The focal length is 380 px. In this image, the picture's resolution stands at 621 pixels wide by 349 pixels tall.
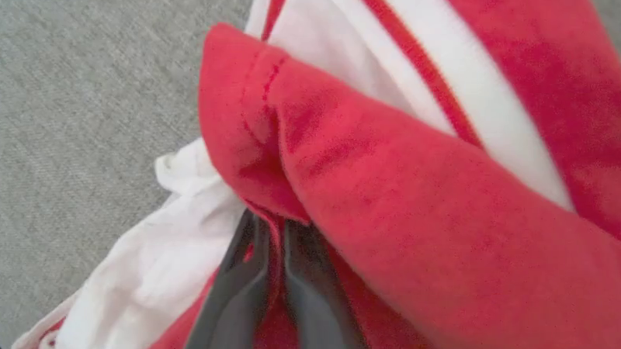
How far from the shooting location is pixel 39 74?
107 mm

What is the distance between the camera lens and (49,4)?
102mm

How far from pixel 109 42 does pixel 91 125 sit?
25 millimetres

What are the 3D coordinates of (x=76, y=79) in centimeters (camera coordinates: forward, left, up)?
(10.5, 6.9, 2.8)

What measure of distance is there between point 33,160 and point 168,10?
0.218ft

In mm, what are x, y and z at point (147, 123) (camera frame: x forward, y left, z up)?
(105, 46, 14)

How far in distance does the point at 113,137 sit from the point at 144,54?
26 millimetres

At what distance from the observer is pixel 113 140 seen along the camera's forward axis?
10.7 cm

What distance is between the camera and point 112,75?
0.339ft

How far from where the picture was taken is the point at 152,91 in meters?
0.103

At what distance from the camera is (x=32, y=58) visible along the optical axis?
0.349 feet

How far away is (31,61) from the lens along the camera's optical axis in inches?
4.20

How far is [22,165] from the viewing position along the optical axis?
11.6 centimetres

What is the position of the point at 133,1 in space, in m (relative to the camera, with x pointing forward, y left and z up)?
(0.098, 0.048, 0.047)

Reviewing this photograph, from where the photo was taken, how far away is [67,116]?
108 mm

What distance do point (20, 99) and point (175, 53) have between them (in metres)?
0.055

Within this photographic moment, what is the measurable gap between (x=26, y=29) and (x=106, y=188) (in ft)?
0.176
